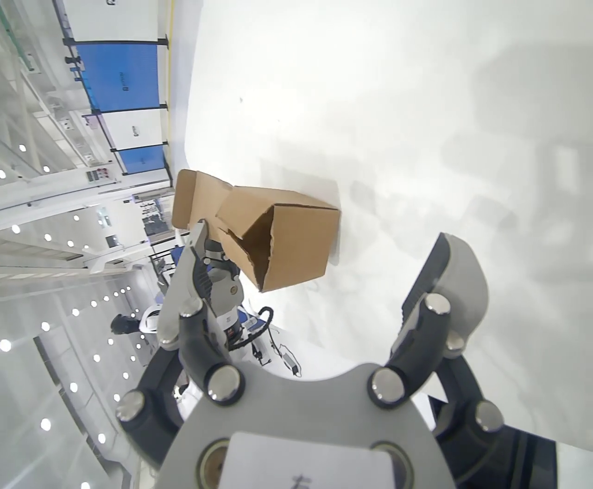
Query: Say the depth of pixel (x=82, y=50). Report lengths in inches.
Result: 95.3
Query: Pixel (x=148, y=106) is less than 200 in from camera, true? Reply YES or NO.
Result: YES
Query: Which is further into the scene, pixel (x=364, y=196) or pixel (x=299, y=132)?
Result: pixel (x=299, y=132)
